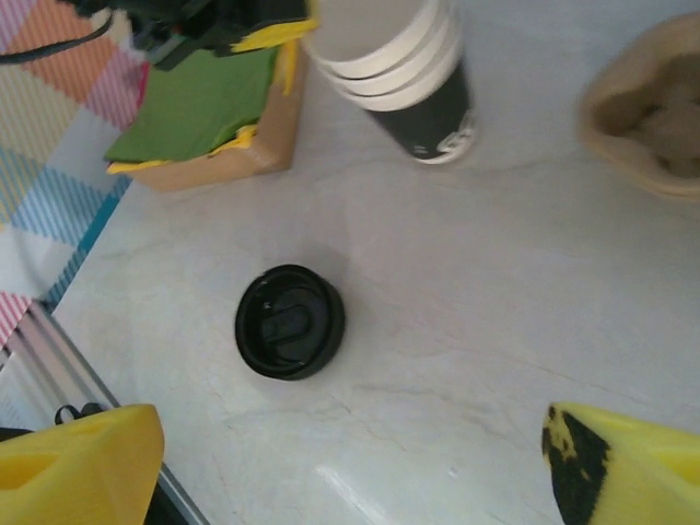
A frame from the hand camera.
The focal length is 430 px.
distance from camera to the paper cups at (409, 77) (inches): 10
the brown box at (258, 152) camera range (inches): 16
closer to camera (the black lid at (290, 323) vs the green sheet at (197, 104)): black lid
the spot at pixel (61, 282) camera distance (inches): 24
